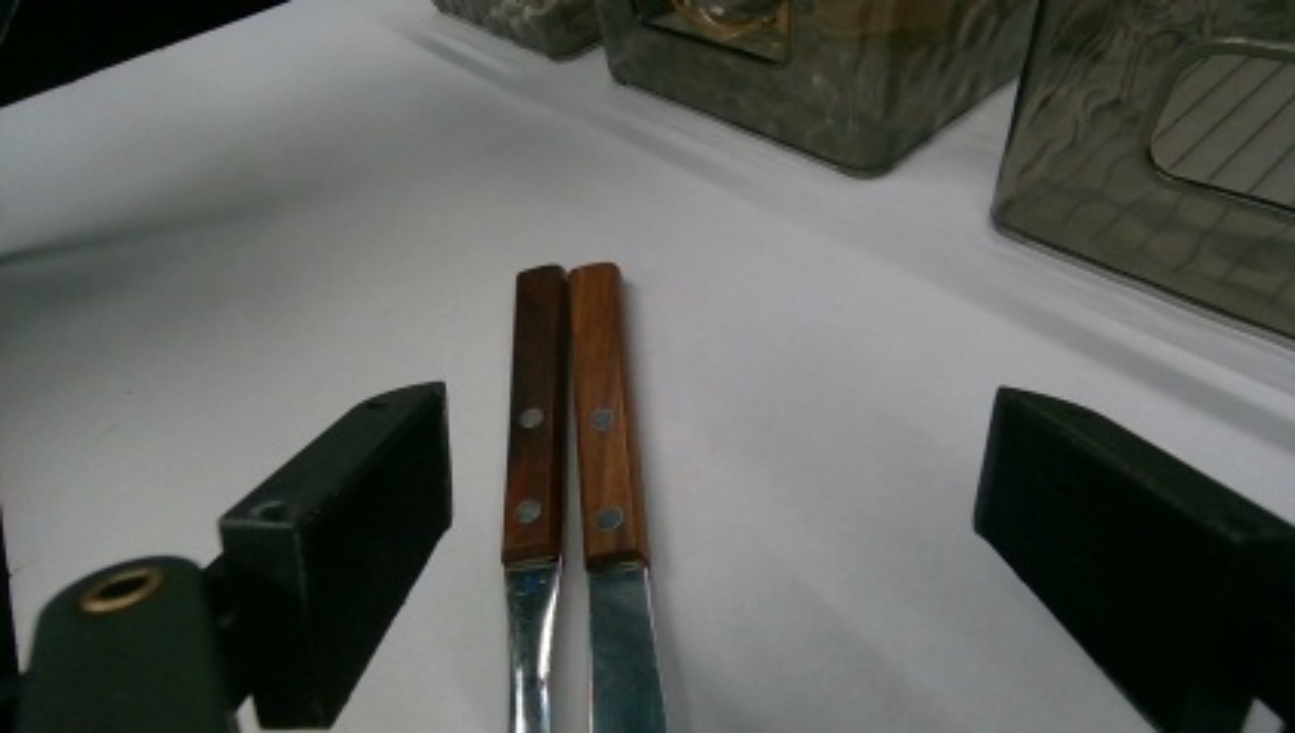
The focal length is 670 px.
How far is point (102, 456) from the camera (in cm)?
19.7
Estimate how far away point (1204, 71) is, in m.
0.14
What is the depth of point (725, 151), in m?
0.25
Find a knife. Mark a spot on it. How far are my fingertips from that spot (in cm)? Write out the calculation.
Where the fingertips would meet: at (699, 405), depth: about 11.2 cm
Knife: at (609, 493), depth: about 14.7 cm
Ahead = object depth - fingertip depth = 14.7 - 11.2 = 3.5 cm
Right of the fingertips: about -1.7 cm
Down from the fingertips: about 2.1 cm
Total distance = sqrt(ahead^2 + right^2 + down^2) = sqrt(3.5^2 + (-1.7)^2 + 2.1^2) = 4.4 cm
